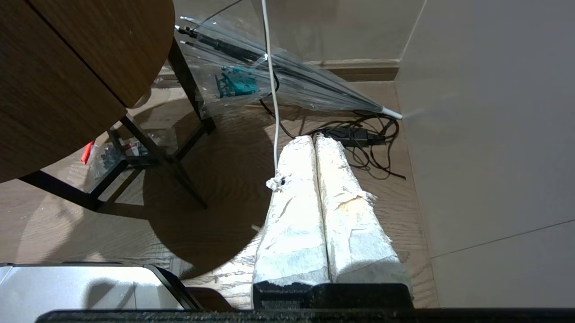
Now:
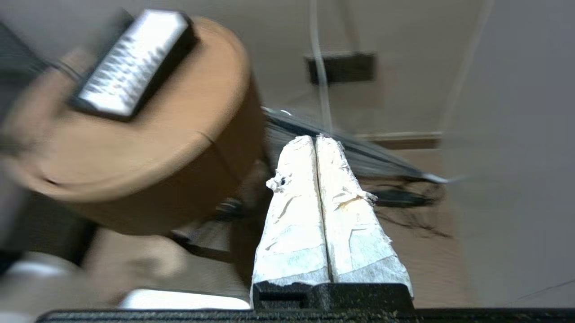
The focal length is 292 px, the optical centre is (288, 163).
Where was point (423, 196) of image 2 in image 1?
[378, 133]
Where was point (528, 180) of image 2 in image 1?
[522, 95]
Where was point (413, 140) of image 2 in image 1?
[369, 70]
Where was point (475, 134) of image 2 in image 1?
[446, 53]
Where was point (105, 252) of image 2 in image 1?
out of view
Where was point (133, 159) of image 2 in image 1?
out of view
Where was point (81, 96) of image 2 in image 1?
out of view
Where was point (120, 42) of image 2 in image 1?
out of view
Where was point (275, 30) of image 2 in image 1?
out of view
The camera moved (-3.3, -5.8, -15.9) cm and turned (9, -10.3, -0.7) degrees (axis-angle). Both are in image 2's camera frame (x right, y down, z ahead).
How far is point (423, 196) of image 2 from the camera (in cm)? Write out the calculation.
Same point in image 1: (378, 133)
Lens distortion: small
With the camera's turn undone = (378, 133) rotated by (-9, 10.3, 0.7) degrees = (439, 180)
Disparity in x = 439 - 423 = 16 px
Pixels from centre = 439 - 288 = 151 px
Depth = (focal length * move right - pixels from centre * move ahead) / disparity = (292 * (-3.3) - 151 * (-15.9)) / 16 = (-963.6 - (-2400.9)) / 16 = 1437.3 / 16 = 89.8 cm
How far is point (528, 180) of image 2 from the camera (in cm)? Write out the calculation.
Same point in image 1: (522, 95)
Lens distortion: small
With the camera's turn undone = (522, 95) rotated by (-9, 10.3, 0.7) degrees = (616, 138)
Disparity in x = 616 - 528 = 88 px
Pixels from centre = 616 - 288 = 328 px
Depth = (focal length * move right - pixels from centre * move ahead) / disparity = (292 * (-3.3) - 328 * (-15.9)) / 88 = (-963.6 - (-5215.2)) / 88 = 4251.6 / 88 = 48.3 cm
